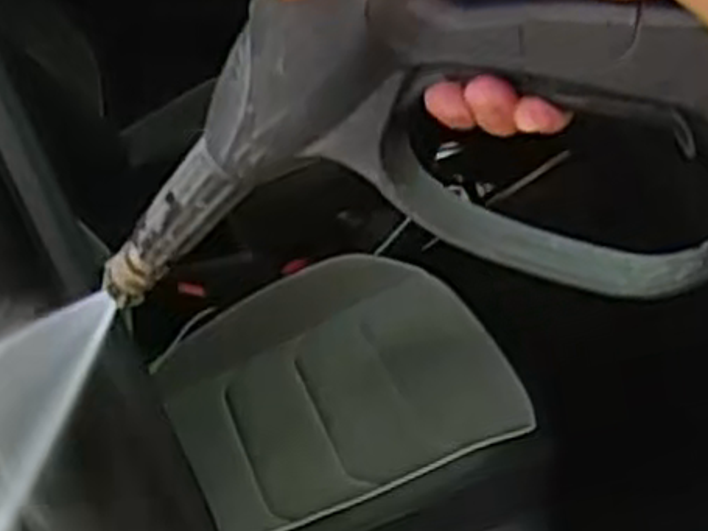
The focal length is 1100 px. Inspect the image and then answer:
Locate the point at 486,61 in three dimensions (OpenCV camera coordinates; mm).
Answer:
(46, -71, 381)

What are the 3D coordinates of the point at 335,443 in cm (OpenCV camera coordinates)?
(-2.3, 22.3, 139.2)

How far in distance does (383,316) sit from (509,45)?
118.8cm

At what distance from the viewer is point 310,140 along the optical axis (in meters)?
0.439

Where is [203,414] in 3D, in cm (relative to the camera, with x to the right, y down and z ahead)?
(-20.0, 19.9, 148.0)

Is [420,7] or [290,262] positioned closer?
[420,7]

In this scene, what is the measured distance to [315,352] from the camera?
1.545m

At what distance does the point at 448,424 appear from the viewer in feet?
4.388

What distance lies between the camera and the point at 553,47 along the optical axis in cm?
36.6

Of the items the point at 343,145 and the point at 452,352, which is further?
the point at 452,352

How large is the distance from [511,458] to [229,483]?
1.143ft

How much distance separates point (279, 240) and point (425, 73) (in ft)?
4.281

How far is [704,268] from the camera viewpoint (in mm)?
390

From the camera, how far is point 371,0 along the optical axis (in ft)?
1.263

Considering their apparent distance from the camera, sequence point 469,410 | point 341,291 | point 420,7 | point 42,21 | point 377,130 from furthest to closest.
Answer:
1. point 42,21
2. point 341,291
3. point 469,410
4. point 377,130
5. point 420,7

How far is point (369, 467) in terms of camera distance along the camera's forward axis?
52.85 inches

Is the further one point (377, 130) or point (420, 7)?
point (377, 130)

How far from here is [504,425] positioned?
4.266 feet

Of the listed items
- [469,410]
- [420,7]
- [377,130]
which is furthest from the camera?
[469,410]

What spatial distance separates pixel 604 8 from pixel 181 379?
128.2 cm

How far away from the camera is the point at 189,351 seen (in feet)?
5.264

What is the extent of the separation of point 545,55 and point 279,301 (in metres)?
1.296
